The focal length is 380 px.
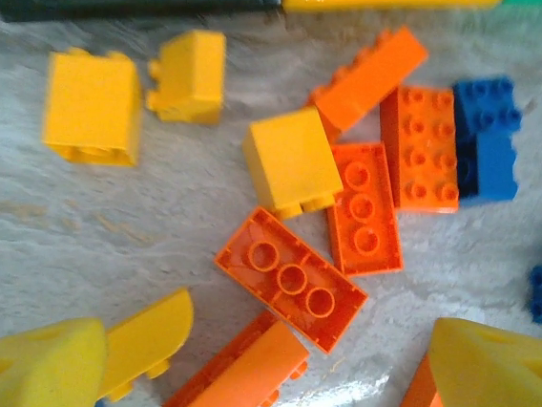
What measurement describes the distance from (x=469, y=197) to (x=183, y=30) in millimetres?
167

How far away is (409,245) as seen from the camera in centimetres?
19.9

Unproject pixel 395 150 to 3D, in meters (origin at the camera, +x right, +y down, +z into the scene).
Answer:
(0.062, -0.026, 0.187)

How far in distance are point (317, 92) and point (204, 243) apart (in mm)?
88

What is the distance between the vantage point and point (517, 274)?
20.9cm

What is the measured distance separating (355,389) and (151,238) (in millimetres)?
123

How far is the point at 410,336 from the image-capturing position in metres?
0.192

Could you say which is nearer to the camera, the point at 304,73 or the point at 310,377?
the point at 310,377

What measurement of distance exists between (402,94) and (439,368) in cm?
14.0

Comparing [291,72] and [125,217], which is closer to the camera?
[125,217]

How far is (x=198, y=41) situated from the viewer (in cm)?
15.9

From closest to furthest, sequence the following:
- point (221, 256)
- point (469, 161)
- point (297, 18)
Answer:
point (221, 256)
point (469, 161)
point (297, 18)

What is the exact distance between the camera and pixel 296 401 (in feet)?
0.581

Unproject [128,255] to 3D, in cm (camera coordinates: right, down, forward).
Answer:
(-6.6, 2.4, 17.2)

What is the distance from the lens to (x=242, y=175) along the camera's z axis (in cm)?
18.7

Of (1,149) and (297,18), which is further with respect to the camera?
(297,18)

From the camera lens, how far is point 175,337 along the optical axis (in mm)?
142

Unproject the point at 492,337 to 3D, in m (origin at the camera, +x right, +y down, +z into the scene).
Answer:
(0.046, 0.028, 0.079)

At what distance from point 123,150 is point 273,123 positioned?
0.208 ft

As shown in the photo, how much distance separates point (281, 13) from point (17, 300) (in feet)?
0.632

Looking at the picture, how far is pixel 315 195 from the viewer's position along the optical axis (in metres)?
0.160

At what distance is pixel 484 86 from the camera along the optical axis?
0.195m

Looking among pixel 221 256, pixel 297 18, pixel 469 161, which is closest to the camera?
pixel 221 256
